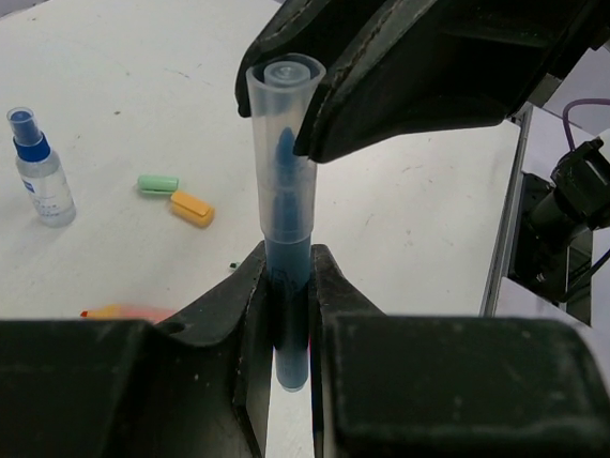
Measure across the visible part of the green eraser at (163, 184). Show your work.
Physical span ≈ 4.1 cm
Opposite edges: (137, 183), (178, 185)
Apparent span = √((178 - 137)² + (185 - 183)²) = 41 px
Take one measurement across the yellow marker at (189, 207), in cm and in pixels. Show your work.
Physical span ≈ 4.7 cm
Opposite edges: (171, 199), (212, 219)
Apparent span = √((212 - 171)² + (219 - 199)²) = 46 px
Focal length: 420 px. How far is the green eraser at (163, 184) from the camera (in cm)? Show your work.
Depth = focal length × physical span / apparent span = 420 × 4.1 / 41 = 42.0 cm
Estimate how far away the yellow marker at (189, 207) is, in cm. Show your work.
Depth = focal length × physical span / apparent span = 420 × 4.7 / 46 = 42.9 cm
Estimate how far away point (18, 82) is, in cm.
48.9
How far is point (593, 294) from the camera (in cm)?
53.3
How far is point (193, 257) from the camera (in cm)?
41.6
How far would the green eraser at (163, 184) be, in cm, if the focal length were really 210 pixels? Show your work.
Depth = focal length × physical span / apparent span = 210 × 4.1 / 41 = 21.0 cm
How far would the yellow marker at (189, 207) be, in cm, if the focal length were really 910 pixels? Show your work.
Depth = focal length × physical span / apparent span = 910 × 4.7 / 46 = 93.0 cm
